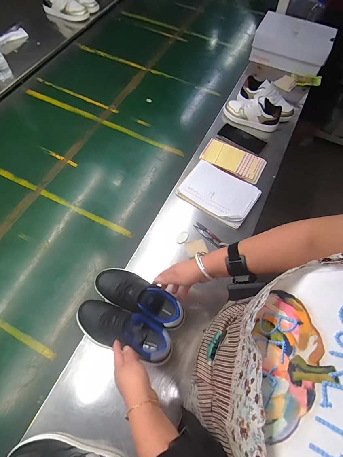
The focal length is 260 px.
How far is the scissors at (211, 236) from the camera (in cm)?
71.1
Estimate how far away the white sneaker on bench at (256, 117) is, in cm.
89.9
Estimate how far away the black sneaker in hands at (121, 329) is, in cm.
55.1
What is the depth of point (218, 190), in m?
0.76
